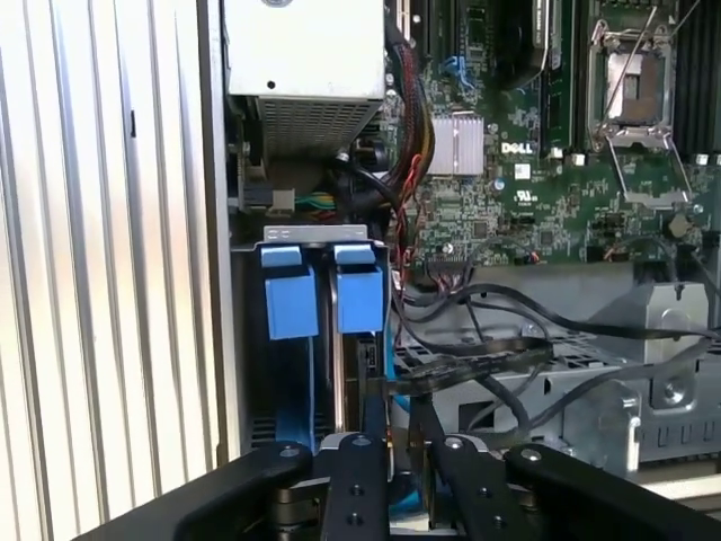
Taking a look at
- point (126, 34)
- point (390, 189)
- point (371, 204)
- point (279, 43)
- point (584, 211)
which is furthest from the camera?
point (584, 211)

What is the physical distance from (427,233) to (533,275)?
106 millimetres

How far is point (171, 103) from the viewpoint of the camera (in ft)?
1.024

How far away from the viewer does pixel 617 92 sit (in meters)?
0.357

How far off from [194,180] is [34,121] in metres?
0.107

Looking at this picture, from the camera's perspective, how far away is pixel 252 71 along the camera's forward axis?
0.169 meters

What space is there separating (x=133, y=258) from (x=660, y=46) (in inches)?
17.62

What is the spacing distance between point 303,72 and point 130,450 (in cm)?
29.1

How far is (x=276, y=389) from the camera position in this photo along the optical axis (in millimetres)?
301

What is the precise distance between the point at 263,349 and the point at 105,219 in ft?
0.466

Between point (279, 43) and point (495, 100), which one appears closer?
point (279, 43)

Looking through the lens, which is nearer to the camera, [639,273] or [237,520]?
[237,520]

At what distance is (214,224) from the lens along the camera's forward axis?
169 mm

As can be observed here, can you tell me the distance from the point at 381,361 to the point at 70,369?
0.774ft

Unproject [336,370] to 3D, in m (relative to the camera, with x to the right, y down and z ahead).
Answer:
(-0.011, 0.043, 0.203)

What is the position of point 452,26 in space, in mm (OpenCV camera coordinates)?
(69, -185, 328)

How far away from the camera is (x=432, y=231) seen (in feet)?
1.119

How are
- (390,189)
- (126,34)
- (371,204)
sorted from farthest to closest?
(126,34) → (371,204) → (390,189)

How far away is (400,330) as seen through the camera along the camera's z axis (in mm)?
347

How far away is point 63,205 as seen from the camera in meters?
0.300

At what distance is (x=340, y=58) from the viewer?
0.575 feet

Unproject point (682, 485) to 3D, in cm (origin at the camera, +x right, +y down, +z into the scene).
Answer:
(16.5, 10.7, 22.6)
